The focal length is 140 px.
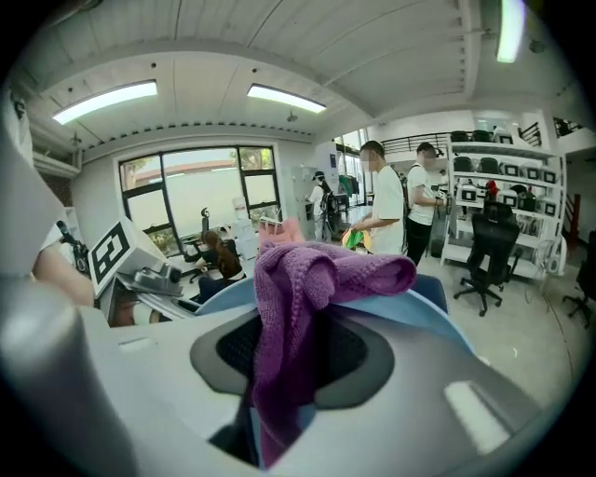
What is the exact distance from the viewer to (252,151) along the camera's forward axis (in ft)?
10.860

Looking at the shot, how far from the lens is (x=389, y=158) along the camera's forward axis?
6.398 m

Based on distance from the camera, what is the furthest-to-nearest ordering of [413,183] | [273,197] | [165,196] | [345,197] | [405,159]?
[405,159]
[345,197]
[273,197]
[165,196]
[413,183]

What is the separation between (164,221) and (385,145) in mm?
9948

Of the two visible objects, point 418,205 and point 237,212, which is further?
point 237,212

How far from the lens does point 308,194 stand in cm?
348.2

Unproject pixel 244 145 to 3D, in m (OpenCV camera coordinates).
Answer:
(-1.270, -2.283, 3.146)

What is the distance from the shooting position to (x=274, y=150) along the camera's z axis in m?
3.489

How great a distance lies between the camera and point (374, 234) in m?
1.031

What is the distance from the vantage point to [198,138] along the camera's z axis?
2277 mm

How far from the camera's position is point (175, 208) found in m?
2.477

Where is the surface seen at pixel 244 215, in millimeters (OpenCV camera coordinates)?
(-1065, -416, 2910)

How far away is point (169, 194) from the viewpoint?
2.365 m

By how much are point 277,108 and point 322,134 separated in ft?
6.043

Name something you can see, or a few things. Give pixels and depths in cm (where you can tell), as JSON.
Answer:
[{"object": "cloth", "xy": [298, 297], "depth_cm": 7.1}, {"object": "plate", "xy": [425, 303]}]

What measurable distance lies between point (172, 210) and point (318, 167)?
4.151 metres

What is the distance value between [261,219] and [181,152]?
250.8cm

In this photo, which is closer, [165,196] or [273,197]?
[165,196]
